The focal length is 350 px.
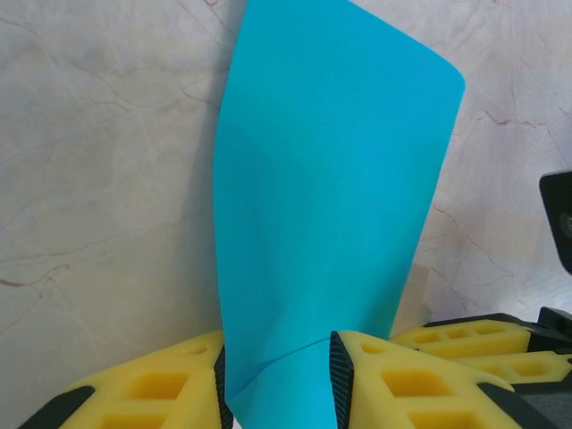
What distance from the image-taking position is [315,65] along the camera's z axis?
0.104 metres

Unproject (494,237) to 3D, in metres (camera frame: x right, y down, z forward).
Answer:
(0.111, 0.011, 0.180)

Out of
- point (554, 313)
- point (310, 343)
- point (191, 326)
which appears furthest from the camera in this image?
point (554, 313)

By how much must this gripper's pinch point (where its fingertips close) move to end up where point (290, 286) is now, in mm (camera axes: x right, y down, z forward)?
(2, -13, 18)

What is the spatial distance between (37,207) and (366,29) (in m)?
0.105

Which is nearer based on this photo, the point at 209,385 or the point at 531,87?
the point at 209,385

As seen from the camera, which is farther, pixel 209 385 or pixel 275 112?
pixel 275 112

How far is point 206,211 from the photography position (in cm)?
9.2

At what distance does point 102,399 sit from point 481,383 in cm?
6.6

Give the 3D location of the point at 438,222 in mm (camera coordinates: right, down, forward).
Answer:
(68, 3, 150)

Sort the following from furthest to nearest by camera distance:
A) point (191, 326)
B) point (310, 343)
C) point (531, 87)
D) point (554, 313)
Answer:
point (531, 87)
point (554, 313)
point (310, 343)
point (191, 326)

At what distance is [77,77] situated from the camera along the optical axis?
7.2 centimetres

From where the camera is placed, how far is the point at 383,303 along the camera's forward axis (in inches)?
5.45

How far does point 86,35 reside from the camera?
0.071m

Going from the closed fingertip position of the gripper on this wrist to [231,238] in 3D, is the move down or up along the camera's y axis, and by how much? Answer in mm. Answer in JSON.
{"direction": "up", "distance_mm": 29}

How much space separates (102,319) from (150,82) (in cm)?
5.6

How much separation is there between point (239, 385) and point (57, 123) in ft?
0.277

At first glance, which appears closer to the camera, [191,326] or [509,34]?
[191,326]

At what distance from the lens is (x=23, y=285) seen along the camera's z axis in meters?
0.072

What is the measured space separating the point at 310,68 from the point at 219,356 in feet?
0.267

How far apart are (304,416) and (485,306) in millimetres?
122

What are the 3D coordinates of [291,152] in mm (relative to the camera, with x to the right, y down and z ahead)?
(3, -19, 103)

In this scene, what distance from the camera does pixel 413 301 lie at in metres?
0.150

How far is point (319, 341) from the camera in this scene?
121 millimetres

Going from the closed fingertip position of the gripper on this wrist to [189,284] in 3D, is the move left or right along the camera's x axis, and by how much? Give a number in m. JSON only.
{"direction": "left", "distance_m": 0.025}

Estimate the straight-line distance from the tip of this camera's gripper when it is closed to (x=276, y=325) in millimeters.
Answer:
17

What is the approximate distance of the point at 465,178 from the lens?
156 mm
